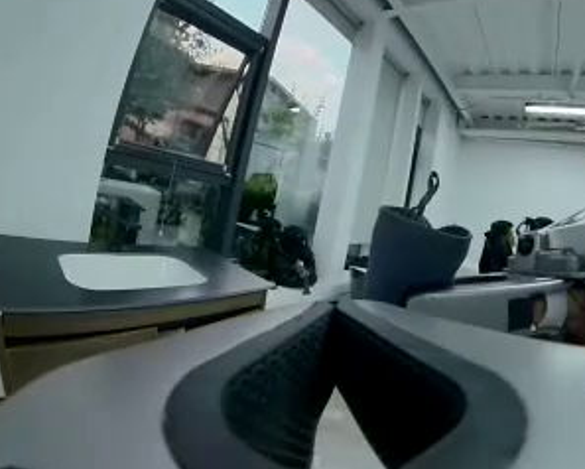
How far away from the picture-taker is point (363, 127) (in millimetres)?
2131

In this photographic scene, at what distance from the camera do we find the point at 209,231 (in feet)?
6.01

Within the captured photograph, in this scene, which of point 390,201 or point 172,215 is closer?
point 172,215

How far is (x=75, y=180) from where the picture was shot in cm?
94.3

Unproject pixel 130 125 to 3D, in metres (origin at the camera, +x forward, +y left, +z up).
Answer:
(1.294, 0.785, 0.484)

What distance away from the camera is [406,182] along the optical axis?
2.82 meters

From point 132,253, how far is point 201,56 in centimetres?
108.0

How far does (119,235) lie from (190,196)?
437mm

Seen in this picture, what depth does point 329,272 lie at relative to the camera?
227.5cm

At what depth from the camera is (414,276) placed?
0.18 meters

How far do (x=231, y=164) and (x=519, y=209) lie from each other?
3568 mm

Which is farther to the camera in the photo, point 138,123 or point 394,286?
point 138,123

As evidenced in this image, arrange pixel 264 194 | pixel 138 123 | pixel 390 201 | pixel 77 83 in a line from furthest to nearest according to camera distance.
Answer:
pixel 390 201 → pixel 264 194 → pixel 138 123 → pixel 77 83

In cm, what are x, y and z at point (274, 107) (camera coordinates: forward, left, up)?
(188.6, 13.5, 84.5)

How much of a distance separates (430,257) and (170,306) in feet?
2.59

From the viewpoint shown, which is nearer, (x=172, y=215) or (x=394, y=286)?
(x=394, y=286)

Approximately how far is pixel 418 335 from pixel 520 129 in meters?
4.31

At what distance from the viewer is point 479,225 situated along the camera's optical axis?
3526 millimetres

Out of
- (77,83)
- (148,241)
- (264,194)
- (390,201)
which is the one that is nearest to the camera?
(77,83)

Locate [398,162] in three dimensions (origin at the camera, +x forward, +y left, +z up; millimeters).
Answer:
(2830, -1075, 705)

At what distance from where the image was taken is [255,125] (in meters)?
1.67

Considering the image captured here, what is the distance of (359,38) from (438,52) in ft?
3.65

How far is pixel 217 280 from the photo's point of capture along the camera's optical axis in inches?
41.59
